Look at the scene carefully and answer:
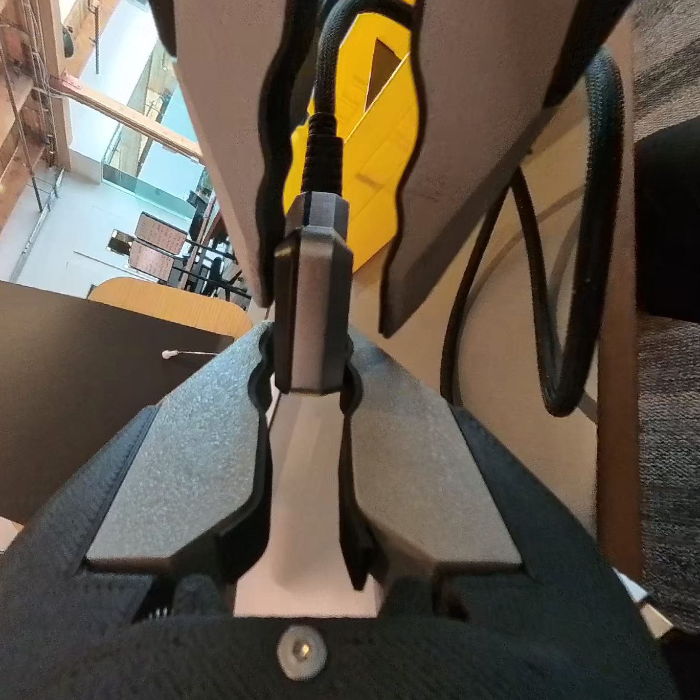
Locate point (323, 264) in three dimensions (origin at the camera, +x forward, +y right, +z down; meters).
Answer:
(0.096, -0.007, -0.020)

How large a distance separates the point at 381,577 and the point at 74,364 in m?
0.562

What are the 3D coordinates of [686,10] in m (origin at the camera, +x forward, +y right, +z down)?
(1.178, 0.833, -0.852)

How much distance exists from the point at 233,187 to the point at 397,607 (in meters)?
0.093

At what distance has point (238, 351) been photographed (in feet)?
0.369

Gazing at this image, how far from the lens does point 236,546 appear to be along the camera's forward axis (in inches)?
2.67

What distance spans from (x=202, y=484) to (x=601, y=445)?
0.185 metres

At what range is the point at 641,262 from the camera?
0.359m

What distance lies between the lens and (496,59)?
77 millimetres

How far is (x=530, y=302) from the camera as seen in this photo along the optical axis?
25.5 cm

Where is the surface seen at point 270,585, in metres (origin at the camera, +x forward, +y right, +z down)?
(0.397, -0.083, 0.236)

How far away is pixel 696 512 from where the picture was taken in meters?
0.786

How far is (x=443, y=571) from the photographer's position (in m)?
0.064

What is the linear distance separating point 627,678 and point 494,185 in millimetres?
84

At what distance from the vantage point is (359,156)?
13.34 inches

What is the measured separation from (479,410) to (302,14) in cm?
21.9

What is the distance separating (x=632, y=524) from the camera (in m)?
0.187
